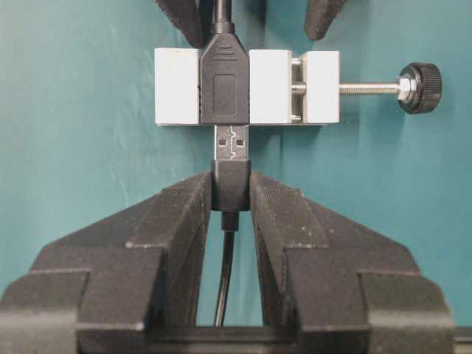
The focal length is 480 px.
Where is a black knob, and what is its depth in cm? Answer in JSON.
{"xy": [423, 99], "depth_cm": 16.4}
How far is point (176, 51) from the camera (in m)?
0.146
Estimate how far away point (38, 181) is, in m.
0.168
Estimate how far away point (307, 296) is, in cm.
7.2
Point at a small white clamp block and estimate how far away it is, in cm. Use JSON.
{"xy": [178, 66], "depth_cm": 14.7}
